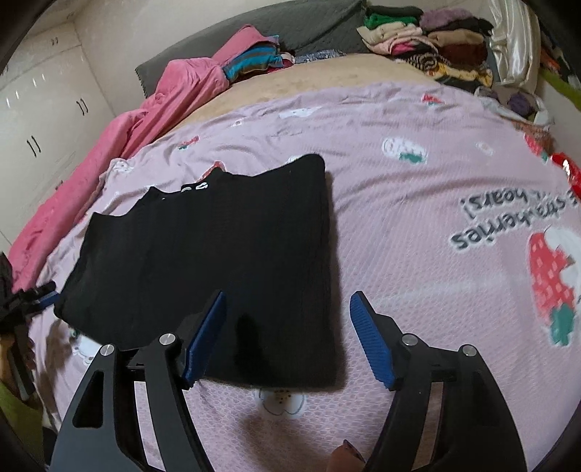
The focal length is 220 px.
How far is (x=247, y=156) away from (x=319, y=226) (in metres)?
0.212

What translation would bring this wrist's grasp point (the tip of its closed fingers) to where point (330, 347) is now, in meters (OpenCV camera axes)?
(0.023, 0.029, -0.009)

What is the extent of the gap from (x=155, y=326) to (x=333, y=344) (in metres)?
0.149

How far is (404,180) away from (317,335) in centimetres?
18.2

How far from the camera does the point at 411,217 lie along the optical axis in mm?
179

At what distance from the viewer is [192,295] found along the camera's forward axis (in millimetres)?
170

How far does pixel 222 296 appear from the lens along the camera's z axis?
0.375ft

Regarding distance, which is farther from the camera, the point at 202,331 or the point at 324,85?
the point at 324,85

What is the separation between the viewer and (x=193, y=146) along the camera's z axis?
458 millimetres

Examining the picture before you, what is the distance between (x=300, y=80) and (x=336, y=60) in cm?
58.0

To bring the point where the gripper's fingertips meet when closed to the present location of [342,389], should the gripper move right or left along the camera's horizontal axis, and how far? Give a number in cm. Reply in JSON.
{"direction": "right", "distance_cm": 3.1}

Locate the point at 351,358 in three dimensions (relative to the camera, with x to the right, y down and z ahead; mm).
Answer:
(39, 76, 121)

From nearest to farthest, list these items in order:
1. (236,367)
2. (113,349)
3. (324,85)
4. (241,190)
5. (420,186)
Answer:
(113,349)
(236,367)
(420,186)
(241,190)
(324,85)

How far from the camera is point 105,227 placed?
0.979 ft

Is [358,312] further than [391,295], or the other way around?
[391,295]

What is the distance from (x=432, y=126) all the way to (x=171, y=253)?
41.8cm

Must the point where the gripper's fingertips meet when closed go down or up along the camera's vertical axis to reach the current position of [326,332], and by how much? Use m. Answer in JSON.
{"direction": "down", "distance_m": 0.021}

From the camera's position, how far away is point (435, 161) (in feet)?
0.716

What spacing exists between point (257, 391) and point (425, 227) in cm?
18.5

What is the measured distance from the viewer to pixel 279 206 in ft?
0.685

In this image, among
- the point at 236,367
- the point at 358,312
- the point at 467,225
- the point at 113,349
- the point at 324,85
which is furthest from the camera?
the point at 324,85

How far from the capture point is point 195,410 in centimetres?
11.6

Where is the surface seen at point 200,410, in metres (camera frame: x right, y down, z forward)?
(-0.064, 0.125, 0.115)

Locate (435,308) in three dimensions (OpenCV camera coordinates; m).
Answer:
(0.101, 0.048, 0.124)

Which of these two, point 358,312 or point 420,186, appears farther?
point 420,186

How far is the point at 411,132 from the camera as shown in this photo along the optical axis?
27.4cm

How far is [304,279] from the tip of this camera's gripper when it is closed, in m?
0.027
